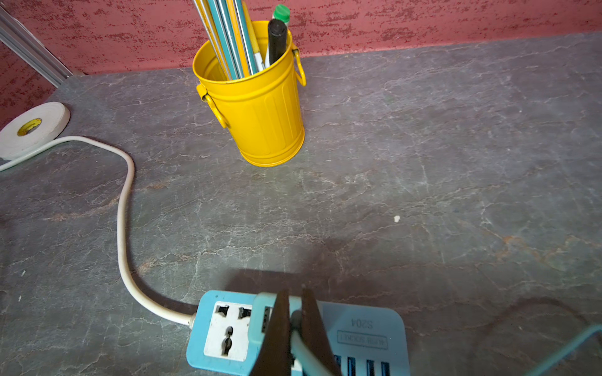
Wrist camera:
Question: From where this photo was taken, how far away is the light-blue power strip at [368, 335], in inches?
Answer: 5.8

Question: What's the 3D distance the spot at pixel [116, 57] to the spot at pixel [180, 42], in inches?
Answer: 6.8

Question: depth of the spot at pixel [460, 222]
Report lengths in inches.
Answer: 8.1

